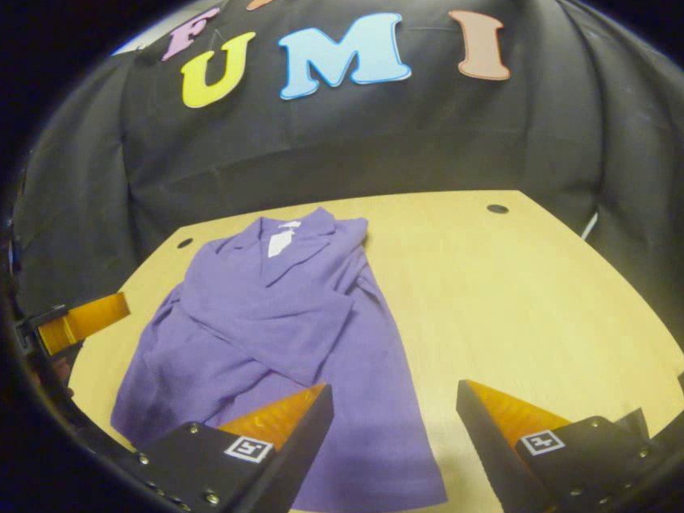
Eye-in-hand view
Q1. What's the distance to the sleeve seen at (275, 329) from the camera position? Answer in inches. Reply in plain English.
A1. Maybe 10.9 inches.

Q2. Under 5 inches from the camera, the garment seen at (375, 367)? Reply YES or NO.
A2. NO.

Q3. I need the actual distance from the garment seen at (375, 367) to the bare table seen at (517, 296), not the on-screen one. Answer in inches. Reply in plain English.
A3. Approximately 8.4 inches.

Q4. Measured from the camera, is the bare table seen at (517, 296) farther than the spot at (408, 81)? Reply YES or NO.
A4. NO.

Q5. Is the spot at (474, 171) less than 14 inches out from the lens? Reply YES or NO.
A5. NO.

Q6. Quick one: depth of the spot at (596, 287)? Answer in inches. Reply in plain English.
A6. Depth: 9.5 inches.

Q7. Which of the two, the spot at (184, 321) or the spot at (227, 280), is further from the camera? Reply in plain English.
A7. The spot at (227, 280) is the more distant one.

